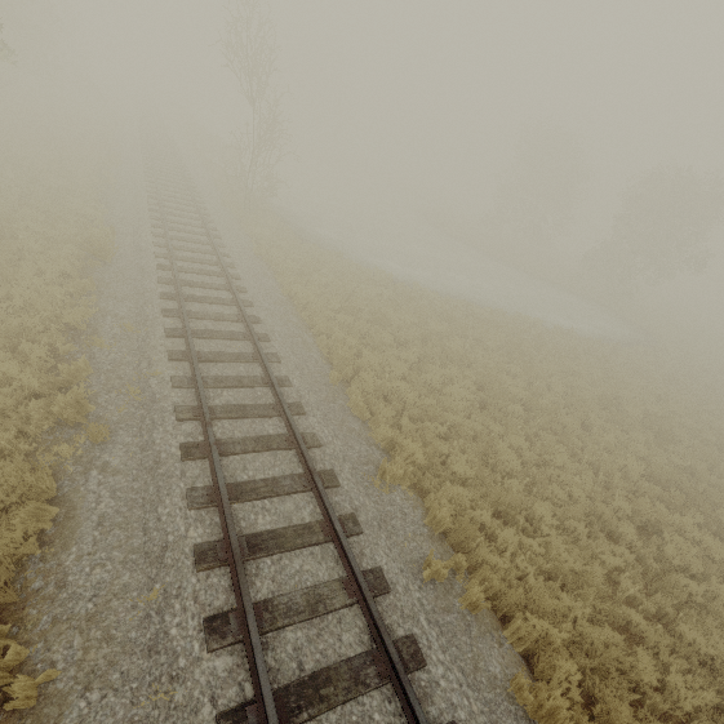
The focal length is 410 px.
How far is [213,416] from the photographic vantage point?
797 centimetres

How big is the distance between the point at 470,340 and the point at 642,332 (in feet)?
69.2

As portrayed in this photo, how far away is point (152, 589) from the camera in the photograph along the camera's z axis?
529 cm

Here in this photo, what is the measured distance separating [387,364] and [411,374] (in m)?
0.80

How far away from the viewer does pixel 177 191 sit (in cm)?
2063

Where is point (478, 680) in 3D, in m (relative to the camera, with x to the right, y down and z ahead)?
(1.55, 4.23, 5.48)

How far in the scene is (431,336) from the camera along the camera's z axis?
1535 centimetres

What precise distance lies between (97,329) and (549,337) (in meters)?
19.0

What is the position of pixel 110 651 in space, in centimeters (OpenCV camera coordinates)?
(-274, 316, 468)

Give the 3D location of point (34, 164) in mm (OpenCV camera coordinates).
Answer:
(-14142, -8568, 18370)

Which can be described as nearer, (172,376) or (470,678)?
(470,678)

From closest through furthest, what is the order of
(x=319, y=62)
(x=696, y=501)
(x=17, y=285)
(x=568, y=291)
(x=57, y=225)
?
(x=17, y=285)
(x=696, y=501)
(x=57, y=225)
(x=568, y=291)
(x=319, y=62)

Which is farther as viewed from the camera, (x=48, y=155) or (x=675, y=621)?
(x=48, y=155)

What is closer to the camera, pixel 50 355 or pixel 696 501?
pixel 50 355

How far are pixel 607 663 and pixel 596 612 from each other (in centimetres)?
118

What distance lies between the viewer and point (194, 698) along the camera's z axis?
441cm

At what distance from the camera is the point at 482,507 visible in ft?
28.6

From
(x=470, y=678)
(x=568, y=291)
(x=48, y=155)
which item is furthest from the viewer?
(x=568, y=291)

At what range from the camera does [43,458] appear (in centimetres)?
662

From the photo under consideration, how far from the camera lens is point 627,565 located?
8692 millimetres

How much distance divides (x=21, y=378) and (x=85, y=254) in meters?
6.53
